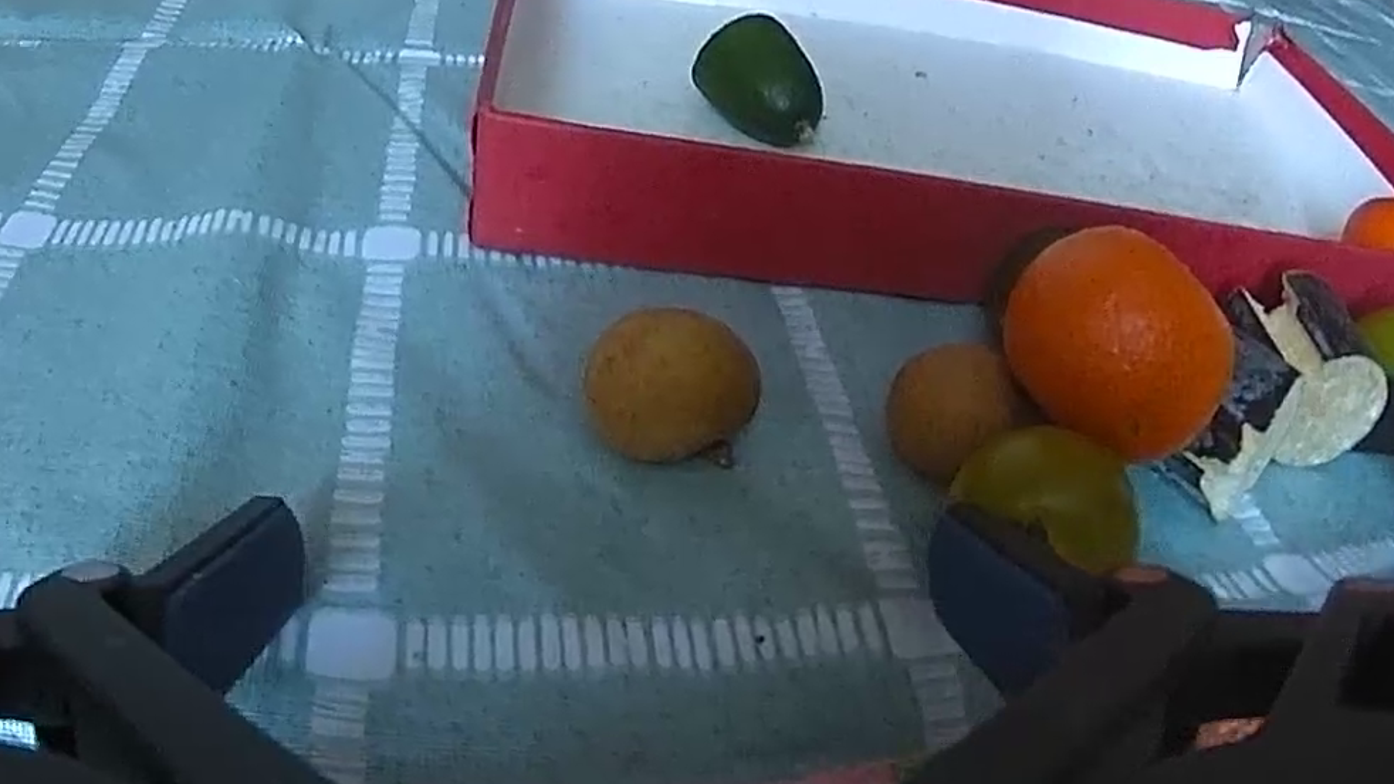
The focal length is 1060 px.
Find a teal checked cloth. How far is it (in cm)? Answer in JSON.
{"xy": [10, 213], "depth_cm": 22.2}
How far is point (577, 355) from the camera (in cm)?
21.0
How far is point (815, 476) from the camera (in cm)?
18.9
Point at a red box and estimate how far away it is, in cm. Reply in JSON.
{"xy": [791, 213], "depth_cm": 22.5}
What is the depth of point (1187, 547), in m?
0.181
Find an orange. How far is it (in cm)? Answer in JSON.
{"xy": [1117, 341], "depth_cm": 15.7}
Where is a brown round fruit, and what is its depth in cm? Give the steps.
Location: (670, 384)
Endpoints: (582, 386), (761, 386)
Size in the image = 761 − 582 = 179 px
Physical size ≈ 3.1 cm
Distance from the camera = focal length × physical size ÷ size in the image = 1060 × 3.1 ÷ 179 = 18.4 cm
